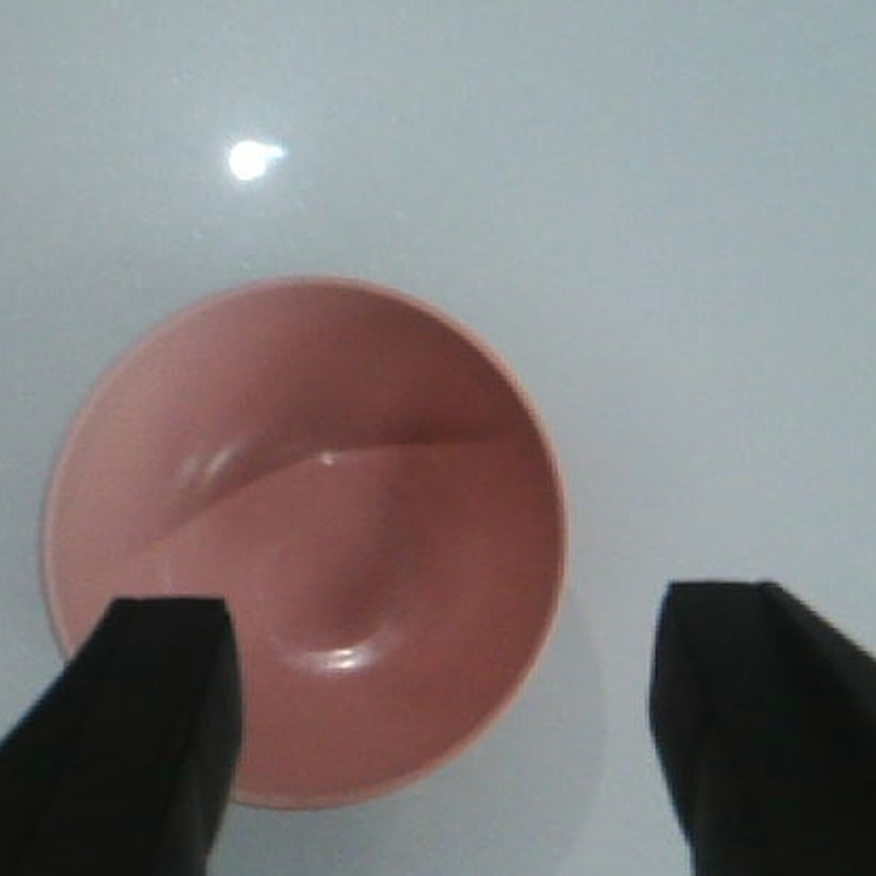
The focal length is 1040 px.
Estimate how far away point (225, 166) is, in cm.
36.9
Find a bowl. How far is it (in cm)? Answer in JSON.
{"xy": [310, 454], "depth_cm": 32.1}
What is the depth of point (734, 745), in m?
0.092
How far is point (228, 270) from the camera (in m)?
0.356
